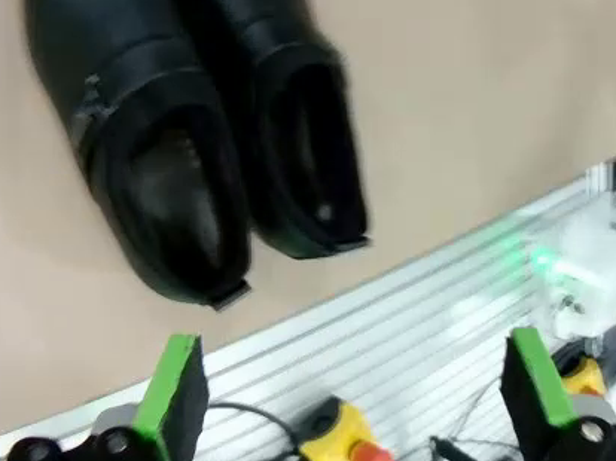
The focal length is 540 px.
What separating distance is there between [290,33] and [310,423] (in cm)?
48.7

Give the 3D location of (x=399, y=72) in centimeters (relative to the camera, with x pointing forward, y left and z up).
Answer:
(41.3, -7.2, 12.6)

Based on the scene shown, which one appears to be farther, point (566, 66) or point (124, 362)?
point (566, 66)

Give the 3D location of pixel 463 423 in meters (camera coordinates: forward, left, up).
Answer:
(0.789, -0.238, -0.307)

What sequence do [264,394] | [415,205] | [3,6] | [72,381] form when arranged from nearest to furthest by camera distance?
1. [3,6]
2. [72,381]
3. [415,205]
4. [264,394]

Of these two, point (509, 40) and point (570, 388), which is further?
point (570, 388)

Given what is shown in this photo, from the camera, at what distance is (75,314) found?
0.33 m

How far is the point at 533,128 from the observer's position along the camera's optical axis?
1.674ft

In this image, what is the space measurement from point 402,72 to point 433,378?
473mm

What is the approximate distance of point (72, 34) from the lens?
0.802 ft

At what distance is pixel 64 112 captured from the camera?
0.871ft

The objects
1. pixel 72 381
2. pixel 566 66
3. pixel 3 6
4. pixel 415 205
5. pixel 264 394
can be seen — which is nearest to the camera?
pixel 3 6

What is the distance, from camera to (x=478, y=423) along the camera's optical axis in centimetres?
80.3

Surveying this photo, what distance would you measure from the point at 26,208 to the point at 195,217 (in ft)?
0.36

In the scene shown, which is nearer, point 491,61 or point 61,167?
point 61,167

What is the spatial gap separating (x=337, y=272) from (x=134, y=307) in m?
0.16

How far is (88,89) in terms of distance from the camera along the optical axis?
0.24 m

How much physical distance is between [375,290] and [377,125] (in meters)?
0.27

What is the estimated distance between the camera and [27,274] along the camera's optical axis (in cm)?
31.0

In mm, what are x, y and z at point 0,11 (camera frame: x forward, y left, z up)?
(264, 184, 124)

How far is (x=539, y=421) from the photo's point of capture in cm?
10.3

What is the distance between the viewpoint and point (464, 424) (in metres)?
0.79

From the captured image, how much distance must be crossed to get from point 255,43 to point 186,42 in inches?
1.45
